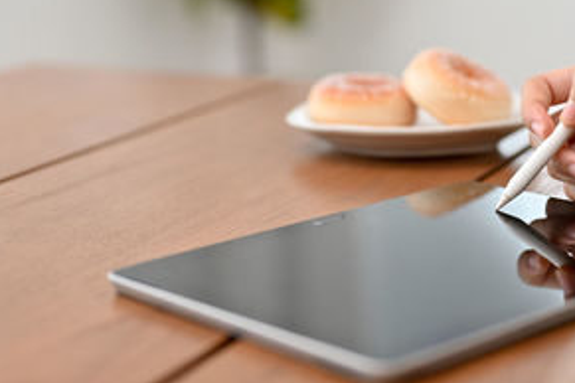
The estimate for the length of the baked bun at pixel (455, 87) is 0.071m.
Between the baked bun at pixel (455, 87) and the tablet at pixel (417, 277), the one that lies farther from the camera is the baked bun.
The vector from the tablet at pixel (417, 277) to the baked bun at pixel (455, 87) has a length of 0.286m.
